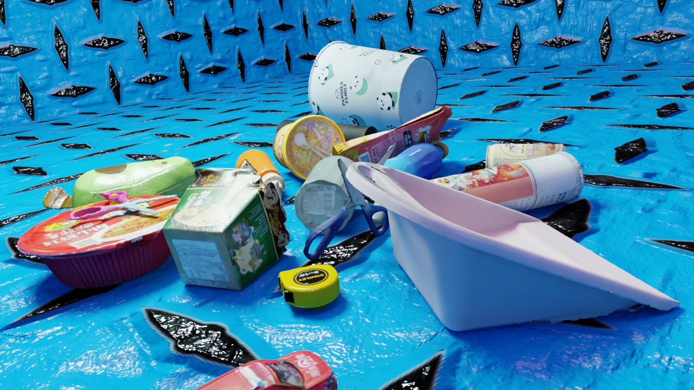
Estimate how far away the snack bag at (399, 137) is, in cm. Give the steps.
Opposite edges: (333, 154), (451, 110)
Actual span parallel to the image plane ≈ 22.1 cm
Span in the image = √((451 − 333)² + (154 − 110)²) = 126 px
Focal length ≈ 500 px
Distance from the camera = focal length × actual span ÷ span in the image = 500 × 22.1 ÷ 126 = 87.7 cm
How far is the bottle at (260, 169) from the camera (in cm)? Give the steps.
Opposite edges: (238, 157), (285, 186)
Actual span parallel to the image plane ≈ 9.6 cm
Span in the image = √((285 − 238)² + (186 − 157)²) = 55 px
Distance from the camera = focal length × actual span ÷ span in the image = 500 × 9.6 ÷ 55 = 87.3 cm
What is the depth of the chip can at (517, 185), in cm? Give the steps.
Opposite edges: (437, 183), (571, 155)
Actual span parallel to the image plane ≈ 18.1 cm
Span in the image = √((571 − 437)² + (183 − 155)²) = 137 px
Distance from the camera = focal length × actual span ÷ span in the image = 500 × 18.1 ÷ 137 = 66.1 cm
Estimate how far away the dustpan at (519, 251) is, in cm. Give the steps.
Opposite edges: (359, 190), (679, 302)
Actual span parallel to the image plane ≈ 33.2 cm
Span in the image = √((679 − 359)² + (302 − 190)²) = 339 px
Distance from the camera = focal length × actual span ÷ span in the image = 500 × 33.2 ÷ 339 = 49.0 cm
